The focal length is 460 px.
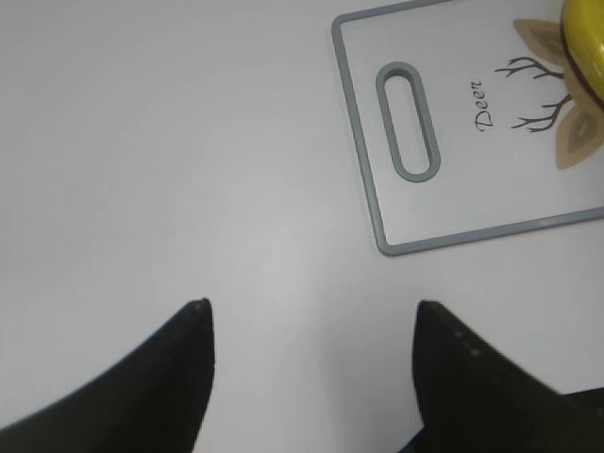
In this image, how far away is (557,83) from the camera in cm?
40.6

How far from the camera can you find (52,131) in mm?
435

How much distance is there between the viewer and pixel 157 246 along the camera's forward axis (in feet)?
1.341

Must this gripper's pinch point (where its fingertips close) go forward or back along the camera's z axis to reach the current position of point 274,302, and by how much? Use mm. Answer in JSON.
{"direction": "forward", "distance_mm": 273}

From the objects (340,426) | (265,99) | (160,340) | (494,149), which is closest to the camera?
(160,340)

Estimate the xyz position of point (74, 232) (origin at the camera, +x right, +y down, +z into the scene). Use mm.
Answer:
(-205, 19, 415)

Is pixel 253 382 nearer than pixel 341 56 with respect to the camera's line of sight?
Yes

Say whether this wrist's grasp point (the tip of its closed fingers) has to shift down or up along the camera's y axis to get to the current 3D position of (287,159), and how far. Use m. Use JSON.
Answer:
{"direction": "up", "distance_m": 0.080}

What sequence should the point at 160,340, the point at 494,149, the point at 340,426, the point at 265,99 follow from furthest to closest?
the point at 265,99, the point at 494,149, the point at 340,426, the point at 160,340

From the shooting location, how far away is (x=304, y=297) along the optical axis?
0.393m

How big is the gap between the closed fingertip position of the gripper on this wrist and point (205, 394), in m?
0.030

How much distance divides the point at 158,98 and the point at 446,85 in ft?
0.866

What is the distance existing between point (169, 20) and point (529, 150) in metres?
0.352

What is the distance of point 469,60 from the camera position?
1.364ft

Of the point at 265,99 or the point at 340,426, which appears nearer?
the point at 340,426

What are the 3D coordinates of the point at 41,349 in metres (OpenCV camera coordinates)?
(-0.224, 0.117, 0.398)

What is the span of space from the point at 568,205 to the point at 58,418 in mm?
410

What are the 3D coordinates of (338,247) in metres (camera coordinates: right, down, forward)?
(0.029, 0.031, 0.399)

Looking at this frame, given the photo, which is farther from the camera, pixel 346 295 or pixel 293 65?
pixel 293 65

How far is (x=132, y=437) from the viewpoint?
0.070 meters

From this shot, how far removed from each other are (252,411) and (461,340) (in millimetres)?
322

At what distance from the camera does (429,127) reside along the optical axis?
406 mm

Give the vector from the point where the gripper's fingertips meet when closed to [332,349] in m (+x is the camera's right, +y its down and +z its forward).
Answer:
(0.021, 0.081, 0.263)

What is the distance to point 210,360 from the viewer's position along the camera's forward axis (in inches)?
4.65

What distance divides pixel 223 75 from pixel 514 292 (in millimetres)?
320

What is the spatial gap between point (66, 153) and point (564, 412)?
0.451m

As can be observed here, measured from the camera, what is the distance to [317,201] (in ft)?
1.337
